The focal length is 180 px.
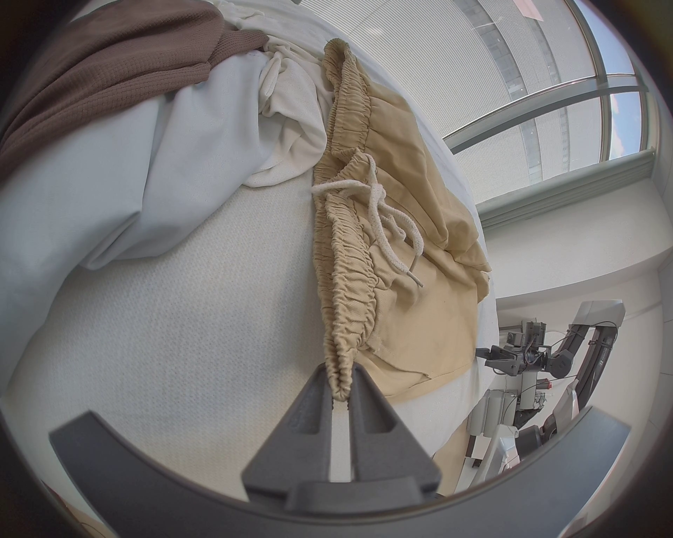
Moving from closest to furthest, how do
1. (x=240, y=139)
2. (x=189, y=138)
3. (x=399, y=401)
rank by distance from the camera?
(x=189, y=138)
(x=240, y=139)
(x=399, y=401)

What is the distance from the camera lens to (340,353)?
0.076 metres

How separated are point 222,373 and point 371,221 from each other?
0.410ft

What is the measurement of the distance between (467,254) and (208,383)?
357mm

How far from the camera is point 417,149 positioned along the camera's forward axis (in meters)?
0.136

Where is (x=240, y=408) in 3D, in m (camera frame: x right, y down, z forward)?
(-0.051, 0.074, 0.074)

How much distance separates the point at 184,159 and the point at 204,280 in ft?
0.199

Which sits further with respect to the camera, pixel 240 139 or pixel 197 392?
pixel 240 139

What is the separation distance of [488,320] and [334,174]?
72.6cm

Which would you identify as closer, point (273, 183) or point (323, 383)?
point (323, 383)

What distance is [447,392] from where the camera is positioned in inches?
8.98

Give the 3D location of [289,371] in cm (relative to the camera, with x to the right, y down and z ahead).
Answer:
(-2.8, 6.0, 9.7)

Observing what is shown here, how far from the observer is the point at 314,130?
112 millimetres

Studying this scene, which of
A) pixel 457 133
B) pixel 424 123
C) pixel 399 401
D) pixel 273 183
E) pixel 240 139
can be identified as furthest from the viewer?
pixel 457 133

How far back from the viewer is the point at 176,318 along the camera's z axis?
0.220 ft

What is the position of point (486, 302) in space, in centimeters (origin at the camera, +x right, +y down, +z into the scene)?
(54.5, 11.9, 53.7)

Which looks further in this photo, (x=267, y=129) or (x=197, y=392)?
(x=267, y=129)

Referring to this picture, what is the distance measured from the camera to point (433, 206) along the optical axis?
0.542 feet

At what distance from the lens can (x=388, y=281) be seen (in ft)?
0.378

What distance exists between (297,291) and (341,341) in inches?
1.86

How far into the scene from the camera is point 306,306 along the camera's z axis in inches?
4.50

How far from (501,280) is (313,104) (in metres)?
2.176

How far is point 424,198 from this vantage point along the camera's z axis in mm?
160
